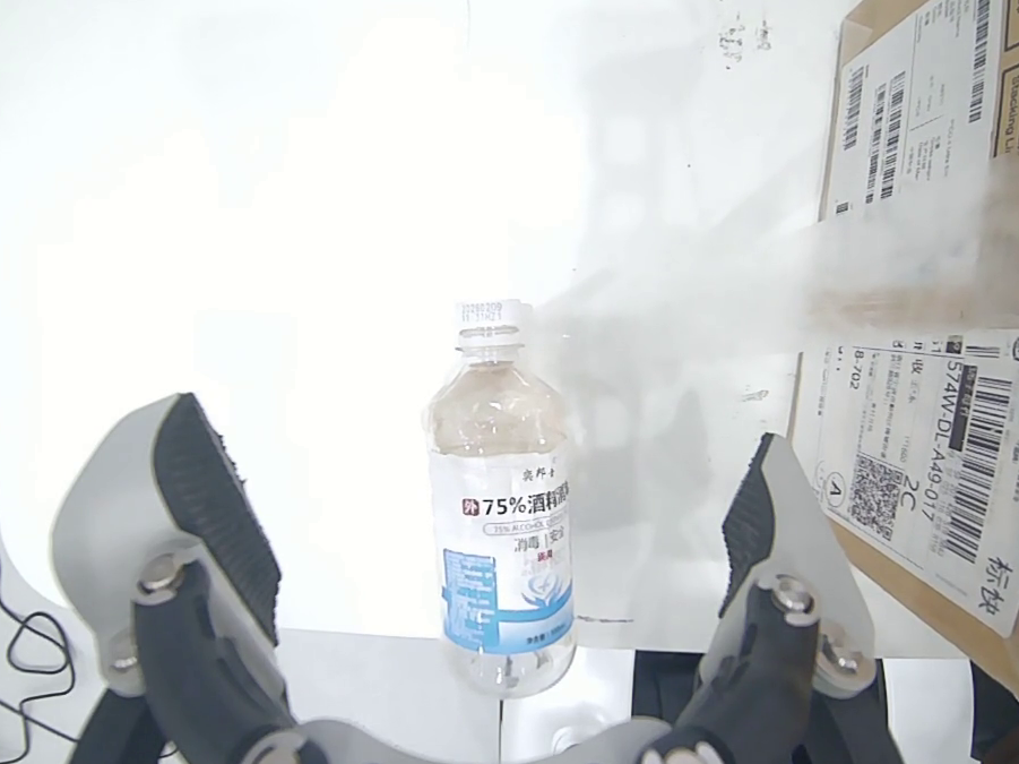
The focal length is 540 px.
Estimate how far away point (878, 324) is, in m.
0.208
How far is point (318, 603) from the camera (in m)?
0.314
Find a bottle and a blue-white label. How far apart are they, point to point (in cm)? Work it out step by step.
Bottle: at (494, 426), depth ≈ 21.5 cm
Blue-white label: at (500, 513), depth ≈ 21.5 cm
Gap across the image ≈ 3.5 cm
Depth gap = 21.5 - 21.5 = 0.0 cm
Total distance = √(gap across the image² + depth gap²) = √(3.5² + 0.0²) = 3.5 cm
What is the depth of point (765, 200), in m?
0.255
